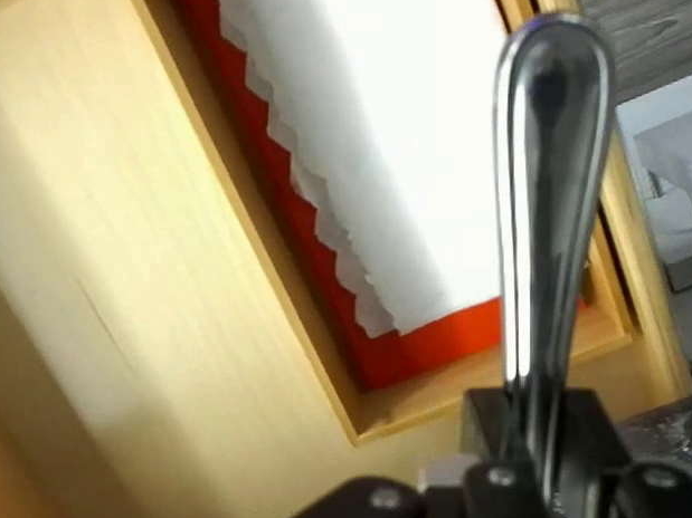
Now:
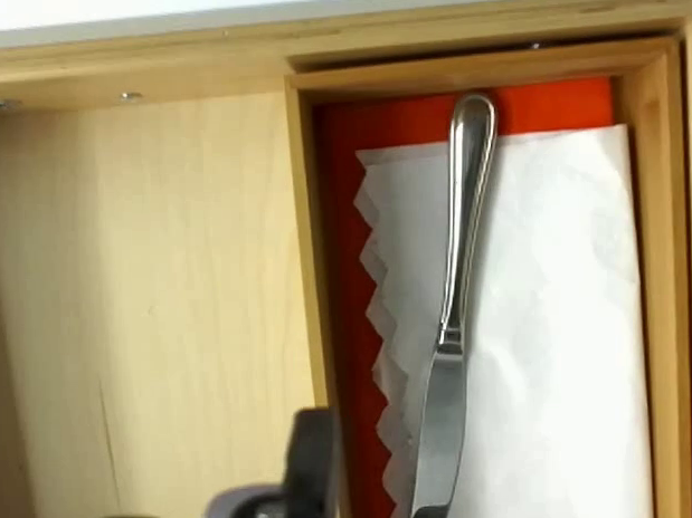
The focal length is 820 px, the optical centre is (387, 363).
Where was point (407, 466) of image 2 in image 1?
[354, 259]
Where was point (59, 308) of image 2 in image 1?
[12, 218]
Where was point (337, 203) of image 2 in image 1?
[206, 39]
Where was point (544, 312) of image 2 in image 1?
[427, 80]
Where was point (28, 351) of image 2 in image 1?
[3, 263]
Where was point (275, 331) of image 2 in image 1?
[201, 177]
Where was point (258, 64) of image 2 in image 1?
out of view
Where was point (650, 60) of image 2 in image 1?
out of view
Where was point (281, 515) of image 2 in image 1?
on the gripper
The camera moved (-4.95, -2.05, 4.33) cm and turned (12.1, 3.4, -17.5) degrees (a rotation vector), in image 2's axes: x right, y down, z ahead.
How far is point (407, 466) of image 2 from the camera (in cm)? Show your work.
In image 1: (354, 259)
Lens distortion: small
With the camera's turn undone = (354, 259) rotated by (-12.1, -3.4, 17.5) degrees = (312, 418)
Disparity in x = 312 - 407 = -95 px
Pixels from centre = 312 - 387 = -75 px
Depth = (focal length · move right - pixels from centre · move ahead) / disparity = (820 · (-4.95) - (-75) · 4.33) / (-95) = (-4059 - (-324.75)) / (-95) = -3734.25 / (-95) = 39.3 cm
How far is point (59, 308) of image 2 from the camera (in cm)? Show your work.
In image 1: (12, 218)
Lens distortion: small
With the camera's turn undone = (12, 218) rotated by (-12.1, -3.4, 17.5) degrees = (0, 276)
Disparity in x = 0 - 59 = -59 px
Pixels from centre = 0 - 387 = -387 px
Depth = (focal length · move right - pixels from centre · move ahead) / disparity = (820 · (-4.95) - (-387) · 4.33) / (-59) = (-4059 - (-1675.71)) / (-59) = -2383.29 / (-59) = 40.4 cm
